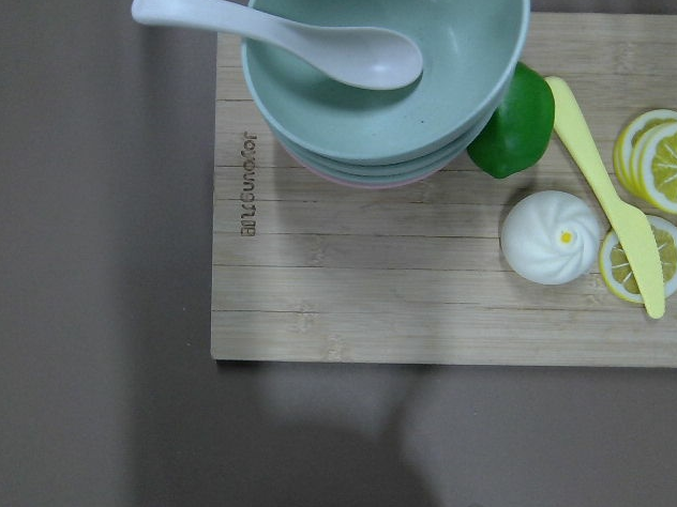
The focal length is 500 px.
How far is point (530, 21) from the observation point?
33.9 centimetres

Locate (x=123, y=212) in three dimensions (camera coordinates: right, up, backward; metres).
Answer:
(-0.151, 0.029, -0.348)

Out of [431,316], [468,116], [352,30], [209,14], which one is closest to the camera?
[468,116]

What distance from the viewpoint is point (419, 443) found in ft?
1.126

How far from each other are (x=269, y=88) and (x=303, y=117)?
0.024m

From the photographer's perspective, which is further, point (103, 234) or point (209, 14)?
point (103, 234)

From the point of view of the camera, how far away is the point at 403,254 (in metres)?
0.337

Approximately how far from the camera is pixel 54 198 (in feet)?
1.145

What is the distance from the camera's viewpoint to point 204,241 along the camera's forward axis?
1.137 feet

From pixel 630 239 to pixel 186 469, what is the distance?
0.340 meters

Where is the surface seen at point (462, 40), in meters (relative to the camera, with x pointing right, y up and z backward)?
(0.066, 0.114, -0.264)

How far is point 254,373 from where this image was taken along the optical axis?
1.133 feet

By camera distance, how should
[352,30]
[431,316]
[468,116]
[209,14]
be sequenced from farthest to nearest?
[431,316], [352,30], [209,14], [468,116]

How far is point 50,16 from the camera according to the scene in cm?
35.1

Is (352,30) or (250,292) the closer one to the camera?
(352,30)

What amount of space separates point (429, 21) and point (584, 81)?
0.134 meters

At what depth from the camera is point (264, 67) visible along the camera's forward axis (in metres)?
0.256

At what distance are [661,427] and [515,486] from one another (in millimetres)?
108

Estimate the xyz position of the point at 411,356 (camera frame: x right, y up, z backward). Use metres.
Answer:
(0.050, -0.070, -0.337)

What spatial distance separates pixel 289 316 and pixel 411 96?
16.2 centimetres

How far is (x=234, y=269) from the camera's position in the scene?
33.7 centimetres

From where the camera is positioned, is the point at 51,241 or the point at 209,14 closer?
the point at 209,14

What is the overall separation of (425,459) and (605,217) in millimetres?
206
